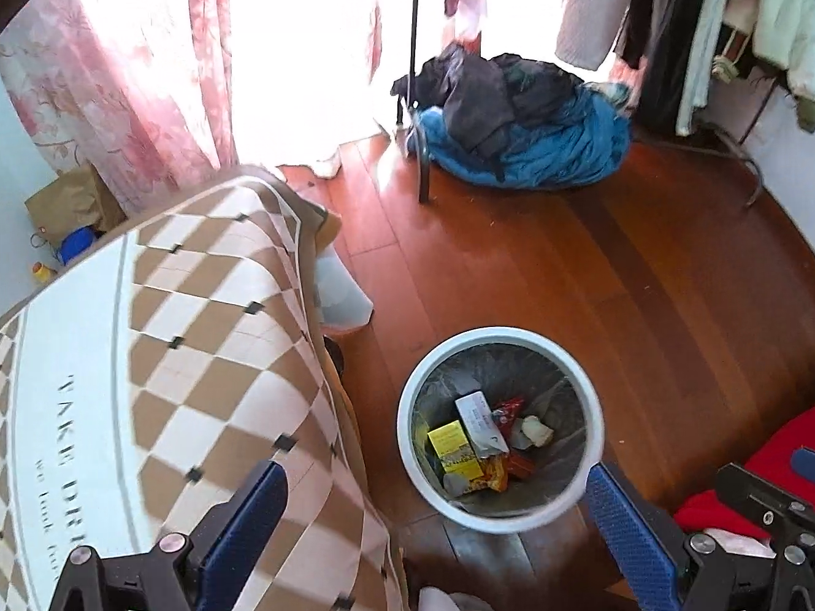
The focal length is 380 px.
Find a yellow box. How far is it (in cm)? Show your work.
Location: (450, 441)
Endpoints: (442, 426), (468, 479)
Apparent size = sqrt((468 - 442)**2 + (479 - 426)**2) = 59 px
Physical size ~ 9.5 cm
Distance from the camera = focal length * physical size / apparent size = 380 * 9.5 / 59 = 61.2 cm
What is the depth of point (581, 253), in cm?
87.3
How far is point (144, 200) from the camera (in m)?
0.65
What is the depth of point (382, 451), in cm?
67.1
